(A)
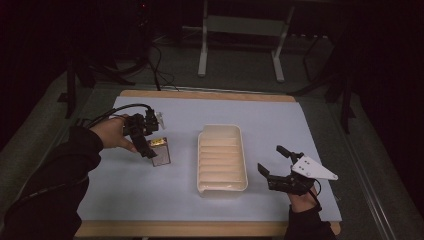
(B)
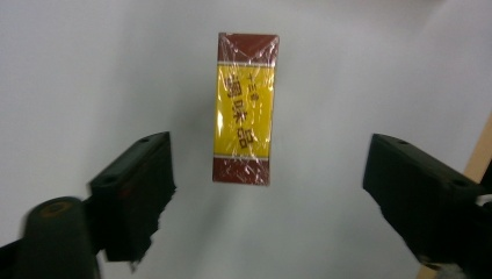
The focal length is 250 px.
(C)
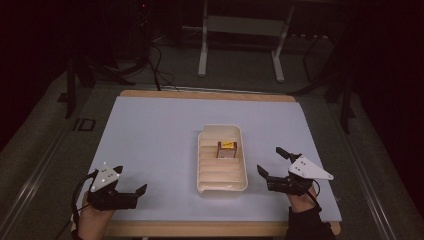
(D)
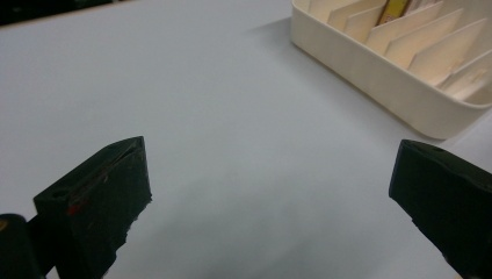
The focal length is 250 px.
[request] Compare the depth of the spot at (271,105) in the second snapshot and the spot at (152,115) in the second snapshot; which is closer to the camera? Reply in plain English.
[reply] The spot at (271,105) in the second snapshot, it seems.
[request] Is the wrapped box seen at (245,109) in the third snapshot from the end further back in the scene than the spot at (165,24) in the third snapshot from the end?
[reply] No.
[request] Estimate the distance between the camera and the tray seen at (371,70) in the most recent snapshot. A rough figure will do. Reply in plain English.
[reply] It's roughly 9 in from the lens.
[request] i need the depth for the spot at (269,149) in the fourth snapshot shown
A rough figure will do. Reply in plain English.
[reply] About 9 in from the camera.
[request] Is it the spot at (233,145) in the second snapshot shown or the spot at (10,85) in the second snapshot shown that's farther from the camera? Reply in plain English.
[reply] The spot at (10,85) in the second snapshot shown is further away.
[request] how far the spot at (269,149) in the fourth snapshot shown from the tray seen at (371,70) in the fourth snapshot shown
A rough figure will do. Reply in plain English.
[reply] About 5 in apart.
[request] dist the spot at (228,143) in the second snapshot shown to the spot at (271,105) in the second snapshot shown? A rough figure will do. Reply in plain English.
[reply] About 1 in, straight-line.
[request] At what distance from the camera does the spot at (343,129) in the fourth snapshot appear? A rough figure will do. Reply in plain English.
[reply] Roughly 9 in.
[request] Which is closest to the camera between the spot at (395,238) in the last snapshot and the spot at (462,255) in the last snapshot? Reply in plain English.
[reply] The spot at (462,255) in the last snapshot is nearer.
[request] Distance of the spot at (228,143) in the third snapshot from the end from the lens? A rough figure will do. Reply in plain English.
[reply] I'd say 4 in.
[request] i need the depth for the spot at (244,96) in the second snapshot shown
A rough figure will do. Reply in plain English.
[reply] Depth: 4 in.
